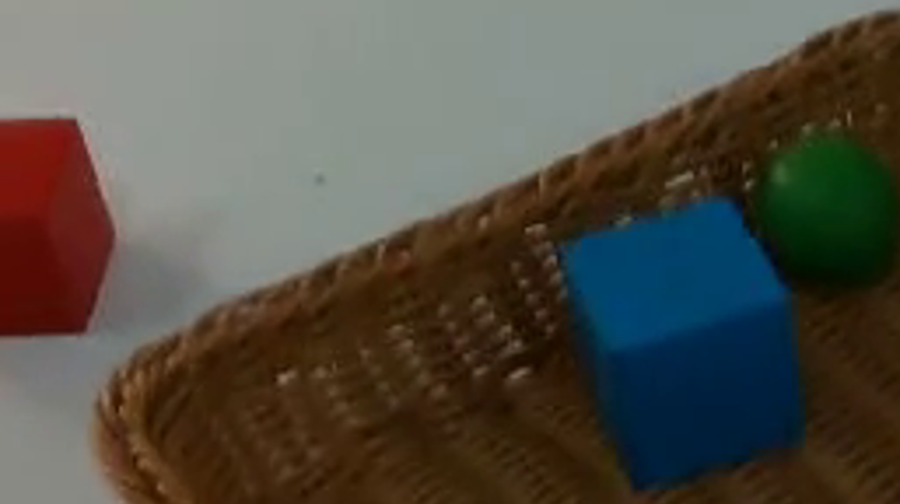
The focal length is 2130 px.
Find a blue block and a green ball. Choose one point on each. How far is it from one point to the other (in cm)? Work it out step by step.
Blue block: at (681, 306), depth: about 54.7 cm
Green ball: at (828, 211), depth: about 60.7 cm
Offset in the image plane: about 5.0 cm
Depth offset = 60.7 - 54.7 = 6.0 cm
Distance = sqrt(offset in the image plane^2 + depth offset^2) = sqrt(5.0^2 + 6.0^2) = 7.8 cm
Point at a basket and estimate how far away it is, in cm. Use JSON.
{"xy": [362, 463], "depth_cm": 57.8}
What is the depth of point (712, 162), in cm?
62.2
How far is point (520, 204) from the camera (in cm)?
59.1
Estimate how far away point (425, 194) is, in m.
0.684
